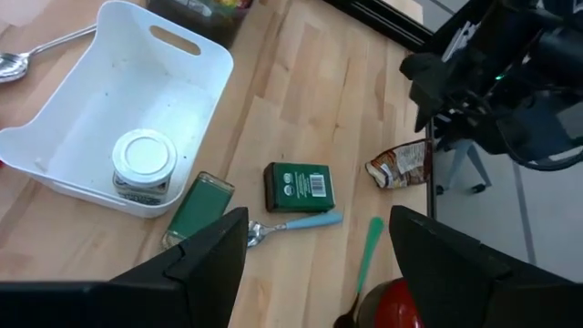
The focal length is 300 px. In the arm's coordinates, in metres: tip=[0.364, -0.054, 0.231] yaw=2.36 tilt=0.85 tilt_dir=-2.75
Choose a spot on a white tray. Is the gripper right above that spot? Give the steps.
White tray: pixel (138, 85)
Going straight down, the gripper lands at: (212, 268)
Gap right in the picture ≈ -0.112 m
Gap up in the picture ≈ 0.205 m
Picture right, in the arm's axes = (cos(yaw), sin(yaw)) = (cos(2.36), sin(2.36)) = (-0.710, 0.704)
Picture up, in the arm's axes = (-sin(yaw), cos(yaw)) = (-0.704, -0.710)
Move = gap right × picture right + gap up × picture up = -0.112 × (-0.710, 0.704) + 0.205 × (-0.704, -0.710) = (-0.065, -0.224) m
Goal = tip + move = (0.364, -0.054) + (-0.065, -0.224) = (0.299, -0.278) m
Distance to move = √((-0.065)² + (-0.224)²) = 0.233 m
Lined up (within 0.02 m)? 0.233 ≥ 0.02, so no
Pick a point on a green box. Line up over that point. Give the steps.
Green box: pixel (298, 182)
Going straight down, the gripper lands at: (212, 268)
Gap right in the picture ≈ 0.087 m
Gap up in the picture ≈ 0.102 m
Picture right, in the arm's axes = (cos(yaw), sin(yaw)) = (cos(2.36), sin(2.36)) = (-0.710, 0.704)
Picture up, in the arm's axes = (-sin(yaw), cos(yaw)) = (-0.704, -0.710)
Move = gap right × picture right + gap up × picture up = 0.087 × (-0.710, 0.704) + 0.102 × (-0.704, -0.710) = (-0.134, -0.011) m
Goal = tip + move = (0.364, -0.054) + (-0.134, -0.011) = (0.230, -0.065) m
Distance to move = √((-0.134)² + (-0.011)²) = 0.134 m
Lined up to begin with (within 0.02 m)? 0.134 ≥ 0.02, so no
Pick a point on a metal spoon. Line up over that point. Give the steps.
Metal spoon: pixel (16, 69)
Going straight down, the gripper lands at: (212, 268)
Gap right in the picture ≈ -0.220 m
Gap up in the picture ≈ 0.183 m
Picture right, in the arm's axes = (cos(yaw), sin(yaw)) = (cos(2.36), sin(2.36)) = (-0.710, 0.704)
Picture up, in the arm's axes = (-sin(yaw), cos(yaw)) = (-0.704, -0.710)
Move = gap right × picture right + gap up × picture up = -0.220 × (-0.710, 0.704) + 0.183 × (-0.704, -0.710) = (0.027, -0.285) m
Goal = tip + move = (0.364, -0.054) + (0.027, -0.285) = (0.391, -0.339) m
Distance to move = √(0.027² + (-0.285)²) = 0.286 m
Lined up to begin with (within 0.02 m)? 0.286 ≥ 0.02, so no
